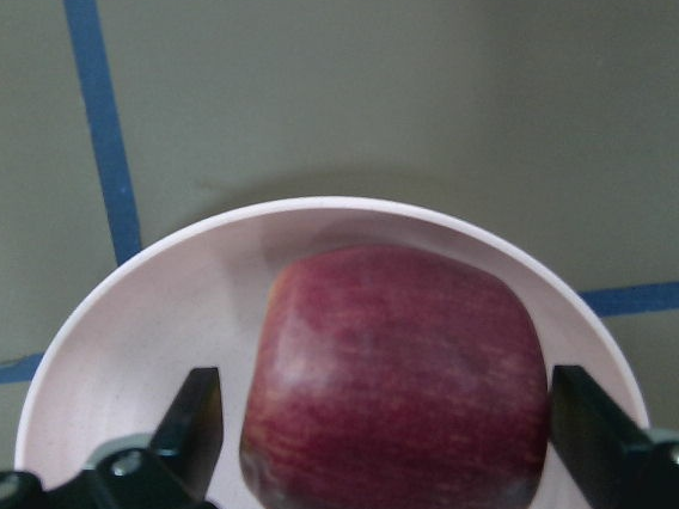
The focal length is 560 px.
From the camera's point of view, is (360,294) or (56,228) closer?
(360,294)

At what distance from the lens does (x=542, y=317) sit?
0.545ft

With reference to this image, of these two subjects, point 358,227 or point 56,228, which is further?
point 56,228

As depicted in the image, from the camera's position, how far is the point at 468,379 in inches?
4.41

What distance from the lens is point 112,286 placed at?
15.7 centimetres

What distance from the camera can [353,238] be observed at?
0.533ft

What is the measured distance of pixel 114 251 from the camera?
0.18 metres

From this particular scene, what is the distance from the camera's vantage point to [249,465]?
120mm

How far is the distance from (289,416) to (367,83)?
10.5 centimetres

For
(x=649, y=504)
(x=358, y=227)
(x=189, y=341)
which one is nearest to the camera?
(x=649, y=504)

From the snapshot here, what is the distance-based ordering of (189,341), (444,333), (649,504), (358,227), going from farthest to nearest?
(189,341), (358,227), (444,333), (649,504)

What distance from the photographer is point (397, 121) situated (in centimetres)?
17.3

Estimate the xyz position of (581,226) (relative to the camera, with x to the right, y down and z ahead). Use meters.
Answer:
(0.078, -0.009, 0.180)

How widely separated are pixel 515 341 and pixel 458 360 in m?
0.01

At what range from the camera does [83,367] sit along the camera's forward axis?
172 mm

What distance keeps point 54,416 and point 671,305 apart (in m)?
0.20

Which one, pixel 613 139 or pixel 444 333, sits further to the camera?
pixel 613 139

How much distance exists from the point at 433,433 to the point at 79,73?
14.7 cm

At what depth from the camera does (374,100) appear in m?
0.17

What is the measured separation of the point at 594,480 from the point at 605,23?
0.13 m

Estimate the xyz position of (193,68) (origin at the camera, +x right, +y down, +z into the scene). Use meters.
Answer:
(-0.045, -0.057, 0.170)

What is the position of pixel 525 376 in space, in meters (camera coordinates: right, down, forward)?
(0.039, 0.026, 0.116)

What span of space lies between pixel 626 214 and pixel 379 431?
120 mm
